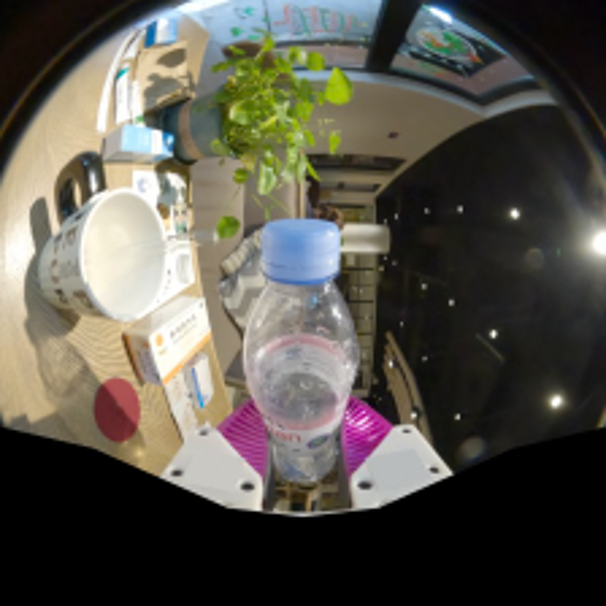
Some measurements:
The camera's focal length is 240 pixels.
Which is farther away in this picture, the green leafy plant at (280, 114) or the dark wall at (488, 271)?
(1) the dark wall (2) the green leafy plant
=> 1
